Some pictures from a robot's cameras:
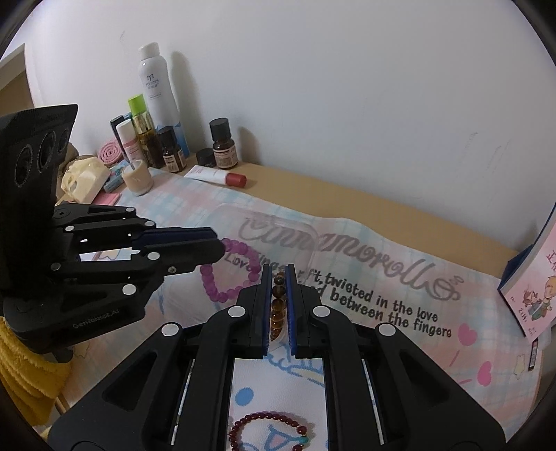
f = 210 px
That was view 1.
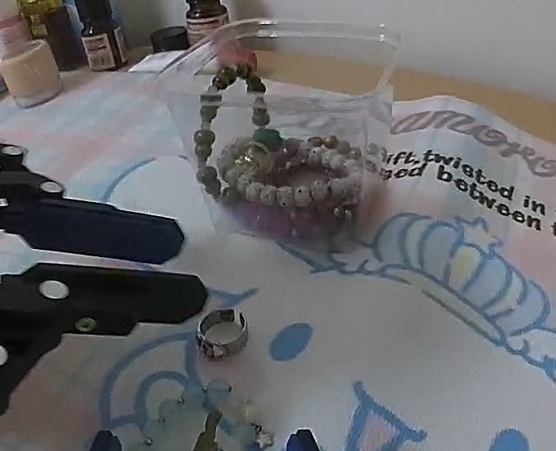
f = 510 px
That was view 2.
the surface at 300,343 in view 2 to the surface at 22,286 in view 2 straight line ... 4 inches
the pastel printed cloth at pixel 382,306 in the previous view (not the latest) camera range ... 7 inches
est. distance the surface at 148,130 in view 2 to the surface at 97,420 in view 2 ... 8 inches
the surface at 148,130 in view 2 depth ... 13 inches
